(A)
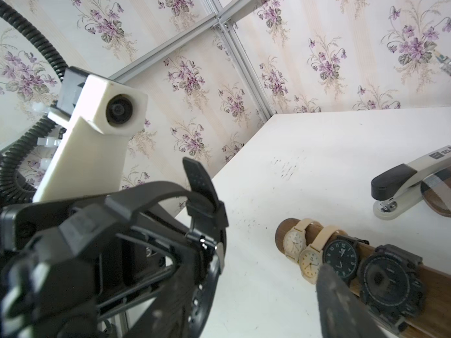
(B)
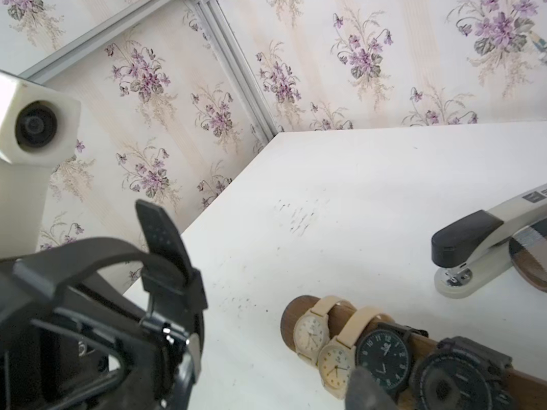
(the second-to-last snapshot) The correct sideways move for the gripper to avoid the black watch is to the left.
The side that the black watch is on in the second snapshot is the right.
